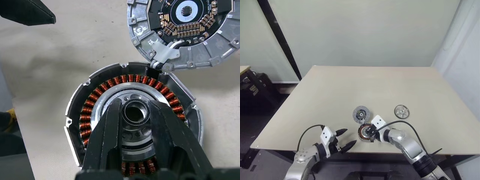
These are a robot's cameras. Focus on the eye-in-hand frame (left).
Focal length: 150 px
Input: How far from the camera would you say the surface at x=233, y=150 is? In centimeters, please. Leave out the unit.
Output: 11.2
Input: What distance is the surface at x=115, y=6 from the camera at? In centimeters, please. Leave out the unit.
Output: 21.3
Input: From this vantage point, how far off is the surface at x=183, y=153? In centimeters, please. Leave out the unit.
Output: 6.0
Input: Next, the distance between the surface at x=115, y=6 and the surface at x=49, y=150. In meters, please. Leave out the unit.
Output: 0.203
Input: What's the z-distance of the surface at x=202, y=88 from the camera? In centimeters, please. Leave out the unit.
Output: 13.8
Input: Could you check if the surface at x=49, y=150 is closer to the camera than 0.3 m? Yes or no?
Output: yes
